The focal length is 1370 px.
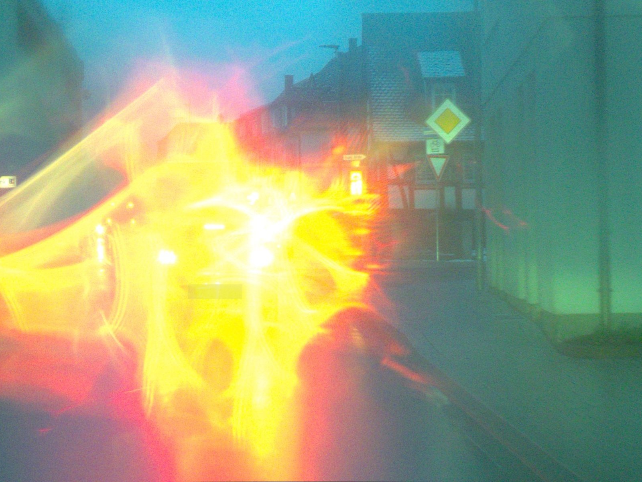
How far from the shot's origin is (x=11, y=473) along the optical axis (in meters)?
7.76

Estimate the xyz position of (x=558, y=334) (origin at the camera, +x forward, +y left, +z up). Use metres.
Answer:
(14.71, -2.54, -0.99)

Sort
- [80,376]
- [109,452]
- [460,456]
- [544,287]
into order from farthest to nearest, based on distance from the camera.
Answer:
[460,456]
[544,287]
[80,376]
[109,452]

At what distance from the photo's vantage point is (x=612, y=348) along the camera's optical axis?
13323mm

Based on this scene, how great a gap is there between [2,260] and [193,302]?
28365mm

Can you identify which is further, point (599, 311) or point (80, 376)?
point (599, 311)

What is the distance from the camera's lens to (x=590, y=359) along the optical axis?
13.5 m

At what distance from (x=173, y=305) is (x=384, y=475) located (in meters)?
9.90

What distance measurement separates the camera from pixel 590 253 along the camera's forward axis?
14.0 meters

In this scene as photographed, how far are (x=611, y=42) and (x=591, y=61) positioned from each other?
0.90 ft

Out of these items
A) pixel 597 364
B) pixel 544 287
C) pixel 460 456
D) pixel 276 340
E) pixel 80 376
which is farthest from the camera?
pixel 460 456

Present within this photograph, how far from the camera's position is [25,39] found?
5376 centimetres

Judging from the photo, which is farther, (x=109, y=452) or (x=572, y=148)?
(x=572, y=148)

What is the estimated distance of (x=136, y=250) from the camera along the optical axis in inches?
691

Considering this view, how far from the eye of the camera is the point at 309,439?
9122 mm

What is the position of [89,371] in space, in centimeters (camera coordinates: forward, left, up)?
(1262, 213, -119)

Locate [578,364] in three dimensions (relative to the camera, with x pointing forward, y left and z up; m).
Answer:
(13.79, -2.57, -1.22)

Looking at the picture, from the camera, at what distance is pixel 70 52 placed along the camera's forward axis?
69.4m

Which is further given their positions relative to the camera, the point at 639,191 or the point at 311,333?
the point at 311,333

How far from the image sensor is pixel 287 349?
17809 mm

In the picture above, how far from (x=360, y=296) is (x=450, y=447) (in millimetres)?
3061

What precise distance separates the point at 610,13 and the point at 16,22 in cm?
4292

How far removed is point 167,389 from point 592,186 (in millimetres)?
6429
